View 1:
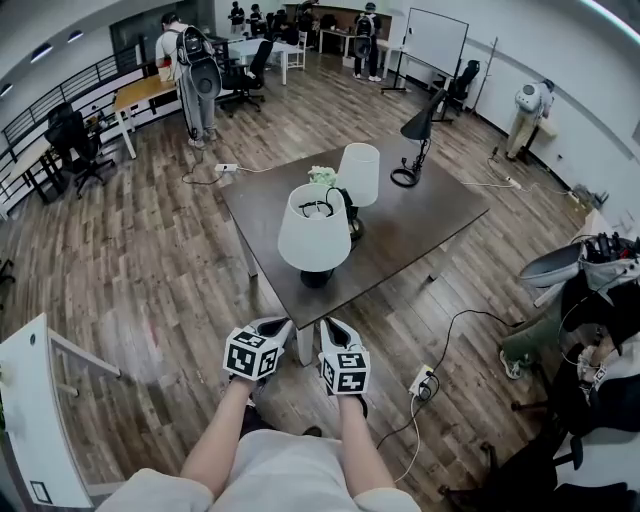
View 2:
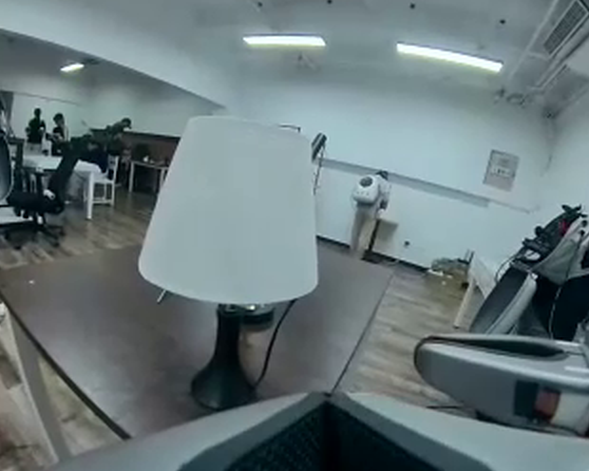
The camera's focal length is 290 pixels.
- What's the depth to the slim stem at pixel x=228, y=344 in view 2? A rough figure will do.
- approximately 36 cm
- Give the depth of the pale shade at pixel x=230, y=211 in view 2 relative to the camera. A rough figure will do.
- approximately 26 cm
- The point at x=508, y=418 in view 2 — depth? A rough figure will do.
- approximately 10 cm
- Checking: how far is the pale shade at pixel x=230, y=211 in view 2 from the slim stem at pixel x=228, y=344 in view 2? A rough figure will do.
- approximately 20 cm
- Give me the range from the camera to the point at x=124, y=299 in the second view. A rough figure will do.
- approximately 55 cm
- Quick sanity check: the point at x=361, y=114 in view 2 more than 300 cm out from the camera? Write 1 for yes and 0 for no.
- 1
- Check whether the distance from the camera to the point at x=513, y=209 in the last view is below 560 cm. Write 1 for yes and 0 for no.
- 1
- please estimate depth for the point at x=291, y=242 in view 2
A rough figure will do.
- approximately 28 cm
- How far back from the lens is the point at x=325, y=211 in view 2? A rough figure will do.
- approximately 432 cm
